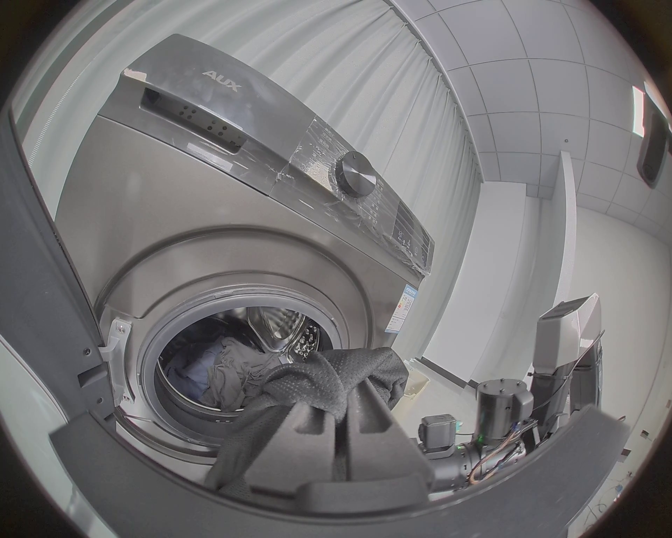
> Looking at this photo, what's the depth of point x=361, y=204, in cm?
About 23.7 centimeters.
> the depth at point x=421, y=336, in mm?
About 1886 millimeters.
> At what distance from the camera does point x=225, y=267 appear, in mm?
About 176 millimeters.
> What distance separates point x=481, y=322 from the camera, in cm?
About 176.9 centimeters.
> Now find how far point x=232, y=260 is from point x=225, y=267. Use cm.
About 1.0 centimeters.
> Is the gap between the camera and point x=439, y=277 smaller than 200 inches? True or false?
True.
